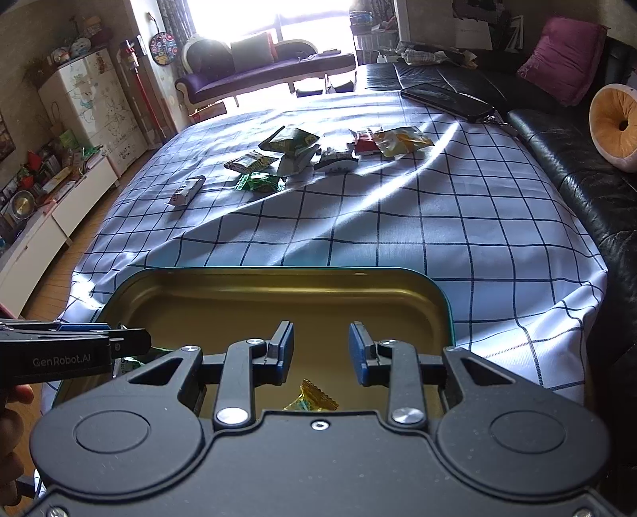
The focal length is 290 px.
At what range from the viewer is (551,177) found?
28.27 inches

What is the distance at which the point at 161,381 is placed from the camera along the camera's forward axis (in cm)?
7.2

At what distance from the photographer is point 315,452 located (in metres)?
0.046

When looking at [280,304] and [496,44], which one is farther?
[496,44]

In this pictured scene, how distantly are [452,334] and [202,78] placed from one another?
303.4cm

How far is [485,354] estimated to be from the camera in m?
0.175

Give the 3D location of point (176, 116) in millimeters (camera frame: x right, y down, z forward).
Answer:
(-1355, -1344, 2321)

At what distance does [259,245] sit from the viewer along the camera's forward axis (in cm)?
28.5

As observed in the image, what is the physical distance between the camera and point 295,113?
49.1cm

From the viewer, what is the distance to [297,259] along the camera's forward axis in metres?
0.261

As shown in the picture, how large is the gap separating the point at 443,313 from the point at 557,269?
0.133 m

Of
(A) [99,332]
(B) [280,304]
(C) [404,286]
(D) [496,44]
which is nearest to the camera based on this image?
(A) [99,332]

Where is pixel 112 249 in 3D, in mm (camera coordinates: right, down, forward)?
(-291, -14, 341)

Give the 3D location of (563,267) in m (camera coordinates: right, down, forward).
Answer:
(0.222, 0.008, 0.207)

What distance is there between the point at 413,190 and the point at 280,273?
0.529ft

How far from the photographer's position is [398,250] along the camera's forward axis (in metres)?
0.253

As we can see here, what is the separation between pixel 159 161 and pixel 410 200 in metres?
0.466

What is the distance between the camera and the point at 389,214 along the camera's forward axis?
27.9 cm

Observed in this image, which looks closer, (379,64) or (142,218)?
(142,218)

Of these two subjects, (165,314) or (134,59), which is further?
(134,59)

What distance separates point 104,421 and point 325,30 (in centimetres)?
324.0

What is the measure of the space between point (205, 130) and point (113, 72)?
259.2 centimetres

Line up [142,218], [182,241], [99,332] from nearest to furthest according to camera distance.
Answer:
[99,332] → [182,241] → [142,218]
